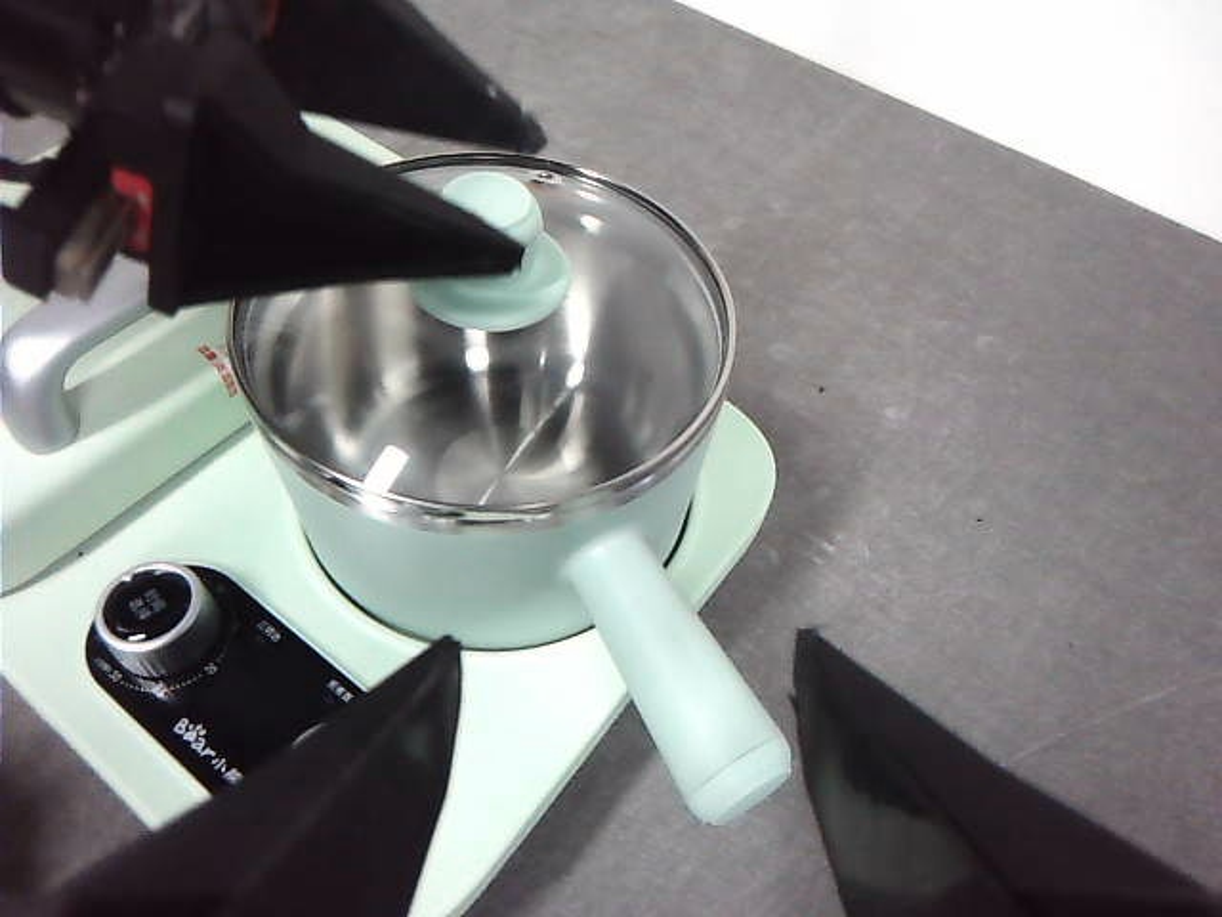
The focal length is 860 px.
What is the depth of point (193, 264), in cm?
18.8
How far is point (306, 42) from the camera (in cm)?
23.8
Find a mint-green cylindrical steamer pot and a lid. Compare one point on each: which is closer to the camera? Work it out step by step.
Mint-green cylindrical steamer pot: at (548, 526), depth ~ 24.0 cm
Lid: at (401, 405), depth ~ 26.6 cm
Compare the depths: 24.0 < 26.6
Answer: mint-green cylindrical steamer pot
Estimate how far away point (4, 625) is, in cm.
28.9
